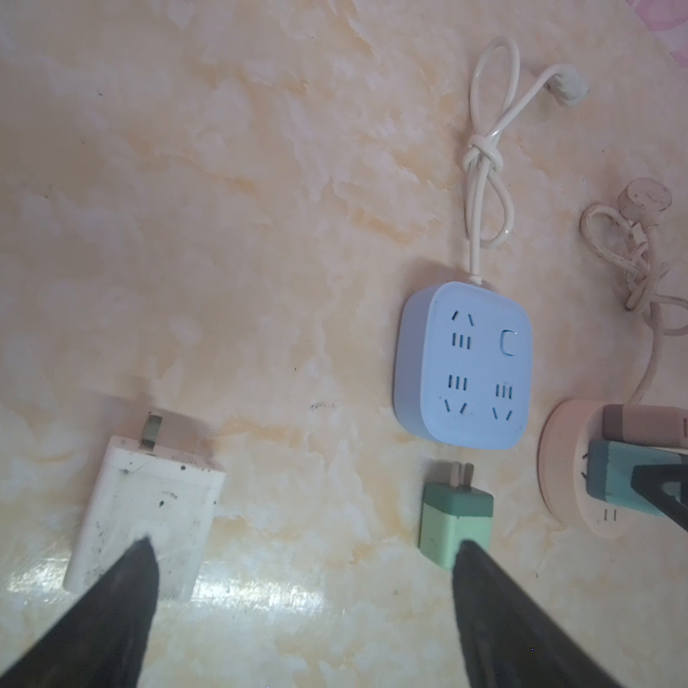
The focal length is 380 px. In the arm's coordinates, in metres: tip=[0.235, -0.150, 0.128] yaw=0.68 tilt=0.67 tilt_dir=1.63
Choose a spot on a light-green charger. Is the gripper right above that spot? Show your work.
Light-green charger: pixel (455, 505)
Going straight down, the gripper lands at: (211, 474)
Gap right in the picture ~ 0.154 m
Gap up in the picture ~ -0.035 m
Picture right, in the arm's axes = (cos(yaw), sin(yaw)) = (cos(0.68), sin(0.68)) = (0.778, 0.629)
Picture up, in the arm's axes = (-sin(yaw), cos(yaw)) = (-0.629, 0.778)
Move = gap right * picture right + gap up * picture up = 0.154 * (0.778, 0.629) + (-0.035) * (-0.629, 0.778) = (0.142, 0.070) m
Goal = tip + move = (0.235, -0.150) + (0.142, 0.070) = (0.377, -0.080) m
Distance to move = sqrt(0.142**2 + 0.070**2) = 0.158 m
Lined up (within 0.02 m)? 0.158 >= 0.02, so no
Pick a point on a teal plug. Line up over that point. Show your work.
Teal plug: pixel (612, 457)
Going straight down, the gripper lands at: (211, 474)
Gap right in the picture ~ 0.287 m
Gap up in the picture ~ -0.014 m (as if seen from straight overhead; perspective puts the point's pixel above the landing spot)
Picture right, in the arm's axes = (cos(yaw), sin(yaw)) = (cos(0.68), sin(0.68)) = (0.778, 0.629)
Picture up, in the arm's axes = (-sin(yaw), cos(yaw)) = (-0.629, 0.778)
Move = gap right * picture right + gap up * picture up = 0.287 * (0.778, 0.629) + (-0.014) * (-0.629, 0.778) = (0.232, 0.170) m
Goal = tip + move = (0.235, -0.150) + (0.232, 0.170) = (0.467, 0.020) m
Distance to move = sqrt(0.232**2 + 0.170**2) = 0.288 m
Already lined up (within 0.02 m)? 0.288 >= 0.02, so no
